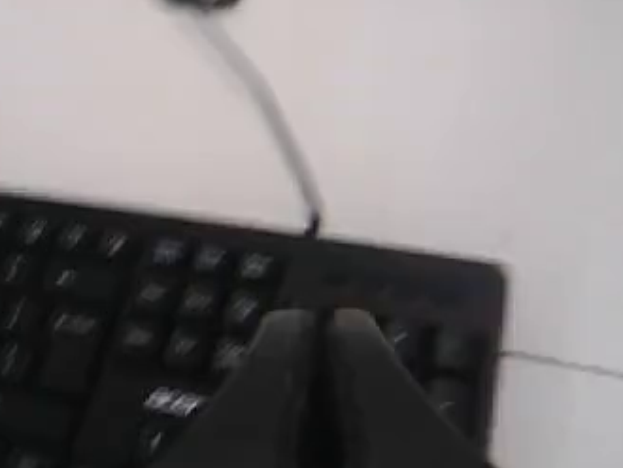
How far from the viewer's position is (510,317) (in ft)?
1.21

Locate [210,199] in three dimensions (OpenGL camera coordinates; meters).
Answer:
(-0.046, 0.016, -0.420)

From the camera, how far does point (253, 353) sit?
103 millimetres

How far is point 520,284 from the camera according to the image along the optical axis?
37.7 centimetres

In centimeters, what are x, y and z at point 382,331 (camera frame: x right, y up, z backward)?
(2.6, -3.6, -35.0)

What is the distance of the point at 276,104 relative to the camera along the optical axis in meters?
0.44

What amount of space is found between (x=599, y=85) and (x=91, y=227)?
0.23 m

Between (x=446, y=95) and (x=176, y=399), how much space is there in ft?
0.61

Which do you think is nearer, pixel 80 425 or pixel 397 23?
pixel 80 425

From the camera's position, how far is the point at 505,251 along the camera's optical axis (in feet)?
1.26

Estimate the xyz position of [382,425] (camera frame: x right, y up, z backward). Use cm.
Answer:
(0.6, -1.7, -8.7)

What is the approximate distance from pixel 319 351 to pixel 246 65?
368 millimetres

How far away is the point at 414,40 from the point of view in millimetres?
448

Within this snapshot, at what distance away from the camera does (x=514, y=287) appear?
376 millimetres

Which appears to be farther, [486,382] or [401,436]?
[486,382]

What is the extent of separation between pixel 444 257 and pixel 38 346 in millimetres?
163

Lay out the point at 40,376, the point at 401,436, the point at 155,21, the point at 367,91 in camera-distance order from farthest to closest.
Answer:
the point at 155,21 > the point at 367,91 > the point at 40,376 > the point at 401,436

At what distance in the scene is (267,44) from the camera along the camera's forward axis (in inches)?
18.21

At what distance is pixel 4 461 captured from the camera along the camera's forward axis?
0.35 m

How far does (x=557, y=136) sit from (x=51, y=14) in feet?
0.90

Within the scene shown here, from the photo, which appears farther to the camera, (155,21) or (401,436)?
(155,21)

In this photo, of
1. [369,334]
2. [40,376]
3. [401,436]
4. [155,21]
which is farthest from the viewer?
[155,21]

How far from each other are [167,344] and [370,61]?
17.3 cm
